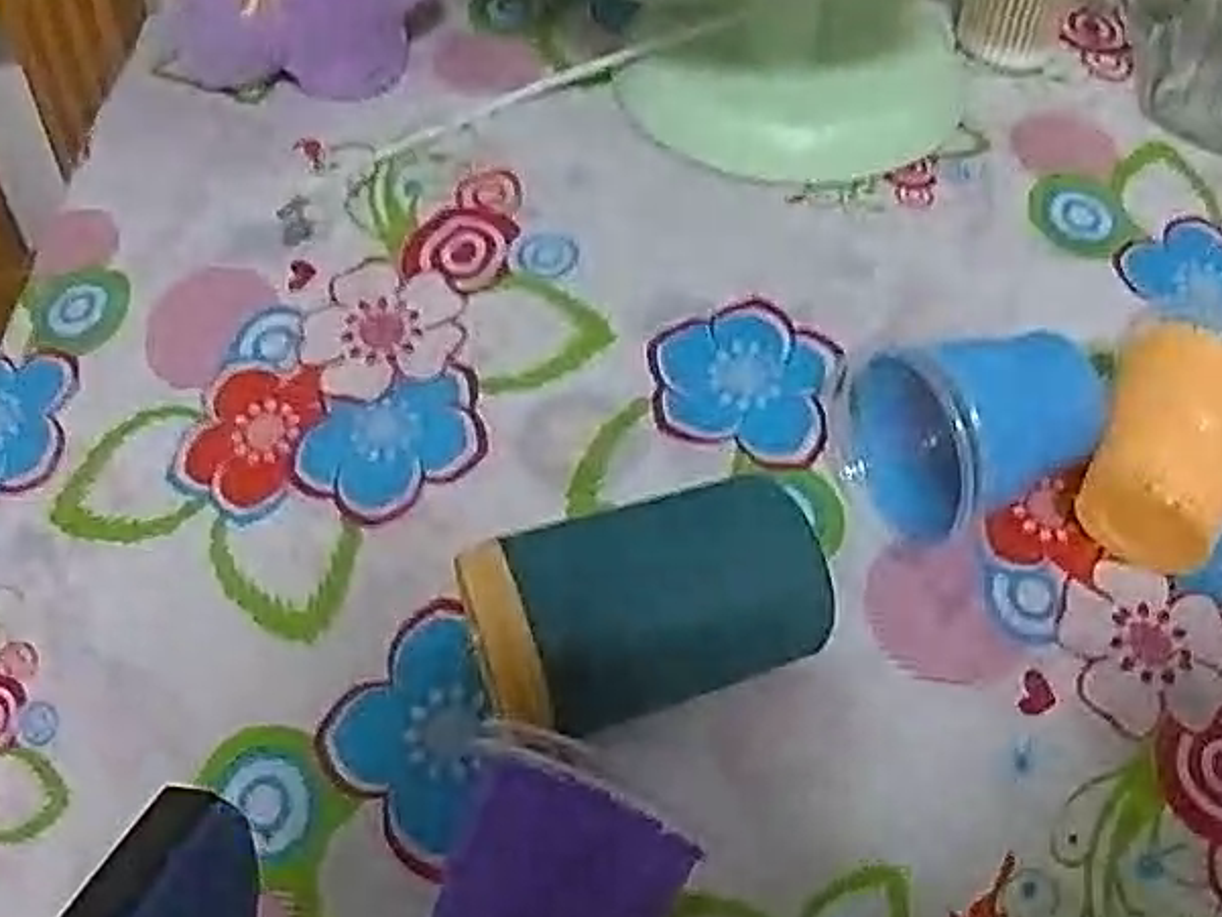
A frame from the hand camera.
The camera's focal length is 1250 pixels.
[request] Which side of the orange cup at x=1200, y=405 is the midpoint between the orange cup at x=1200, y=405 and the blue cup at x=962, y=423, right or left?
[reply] Left
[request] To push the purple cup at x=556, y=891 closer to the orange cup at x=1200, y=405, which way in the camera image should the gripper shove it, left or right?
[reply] Right
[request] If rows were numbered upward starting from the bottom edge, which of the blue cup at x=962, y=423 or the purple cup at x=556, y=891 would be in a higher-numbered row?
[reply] The blue cup
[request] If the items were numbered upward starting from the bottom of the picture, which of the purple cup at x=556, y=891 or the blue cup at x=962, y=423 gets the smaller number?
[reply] The purple cup
